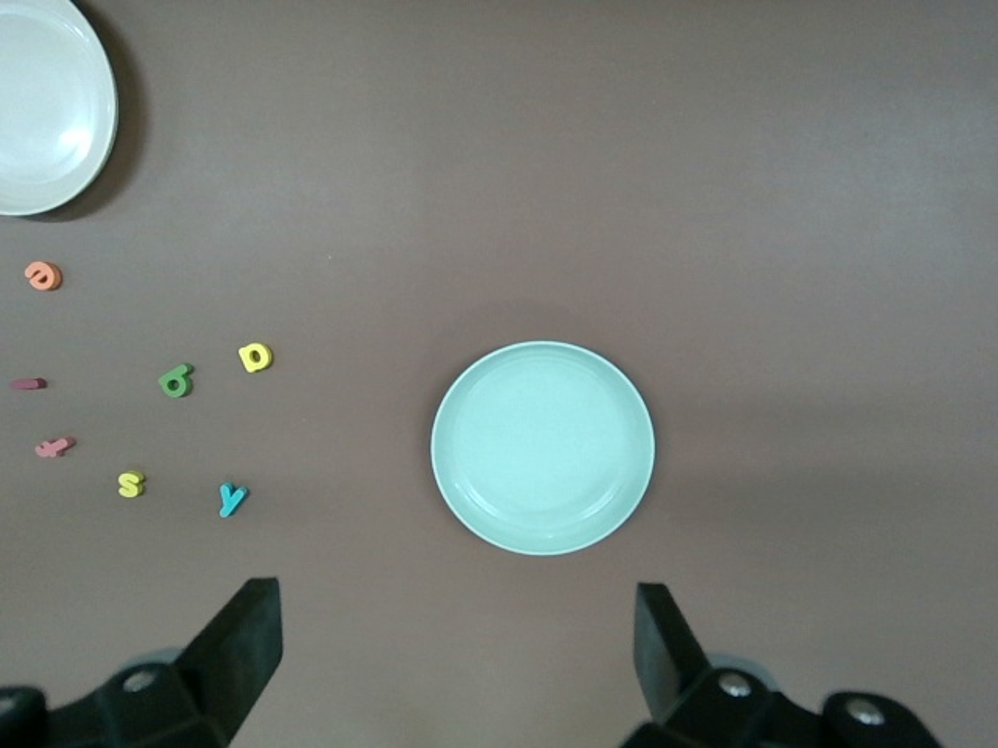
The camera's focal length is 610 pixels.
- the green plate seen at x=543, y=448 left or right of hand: Right
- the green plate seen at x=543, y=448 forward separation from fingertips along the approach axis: 39 cm
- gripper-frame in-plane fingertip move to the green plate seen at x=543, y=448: Right by 5 cm, down by 5 cm
